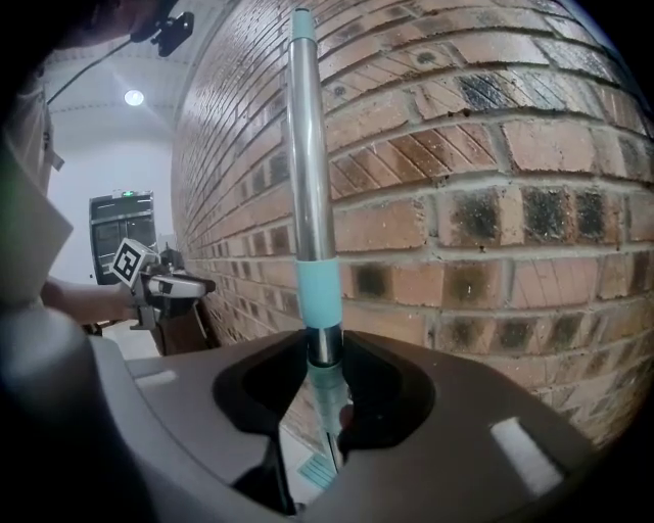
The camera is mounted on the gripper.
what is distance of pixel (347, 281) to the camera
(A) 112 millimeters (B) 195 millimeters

(B)

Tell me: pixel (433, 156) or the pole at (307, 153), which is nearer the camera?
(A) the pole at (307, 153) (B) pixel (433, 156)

(A)

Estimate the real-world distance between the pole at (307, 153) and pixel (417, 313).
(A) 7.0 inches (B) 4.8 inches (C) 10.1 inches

(A)

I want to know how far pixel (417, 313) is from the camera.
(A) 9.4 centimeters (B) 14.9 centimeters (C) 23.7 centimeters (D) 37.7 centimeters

(B)

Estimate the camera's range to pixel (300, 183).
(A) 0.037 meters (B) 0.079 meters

(B)

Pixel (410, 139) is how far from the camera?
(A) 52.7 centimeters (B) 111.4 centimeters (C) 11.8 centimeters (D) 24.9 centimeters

(C)

